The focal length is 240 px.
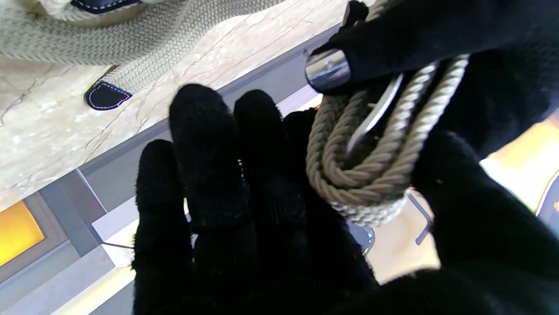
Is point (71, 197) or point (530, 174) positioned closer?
point (71, 197)

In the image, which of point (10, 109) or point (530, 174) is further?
point (530, 174)

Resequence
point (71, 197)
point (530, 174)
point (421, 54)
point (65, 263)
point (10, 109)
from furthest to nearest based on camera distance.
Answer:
point (530, 174) > point (71, 197) > point (65, 263) > point (10, 109) > point (421, 54)

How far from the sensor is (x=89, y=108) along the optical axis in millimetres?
259

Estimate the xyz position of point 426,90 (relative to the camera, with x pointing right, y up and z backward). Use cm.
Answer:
(5.5, 2.5, -8.8)

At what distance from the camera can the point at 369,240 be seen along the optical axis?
0.419 m

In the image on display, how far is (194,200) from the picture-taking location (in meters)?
0.072

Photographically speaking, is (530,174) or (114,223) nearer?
(114,223)

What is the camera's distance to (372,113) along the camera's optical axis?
91 mm

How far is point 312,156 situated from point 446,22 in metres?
0.062

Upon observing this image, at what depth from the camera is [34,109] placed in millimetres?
210

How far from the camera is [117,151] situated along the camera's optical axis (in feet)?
1.220

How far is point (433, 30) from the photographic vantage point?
0.076 meters

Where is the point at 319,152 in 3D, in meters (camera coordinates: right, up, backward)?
(0.016, 0.002, -0.096)

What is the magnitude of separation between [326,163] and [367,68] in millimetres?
37

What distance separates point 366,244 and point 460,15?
404mm

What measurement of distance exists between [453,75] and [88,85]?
11.40 inches

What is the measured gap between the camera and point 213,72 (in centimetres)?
37.6

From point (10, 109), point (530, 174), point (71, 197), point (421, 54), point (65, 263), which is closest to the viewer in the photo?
point (421, 54)

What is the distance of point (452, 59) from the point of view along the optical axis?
85mm

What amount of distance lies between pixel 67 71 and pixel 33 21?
0.244ft

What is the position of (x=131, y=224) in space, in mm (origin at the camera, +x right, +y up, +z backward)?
(-216, -97, -345)

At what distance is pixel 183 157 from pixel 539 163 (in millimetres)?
884
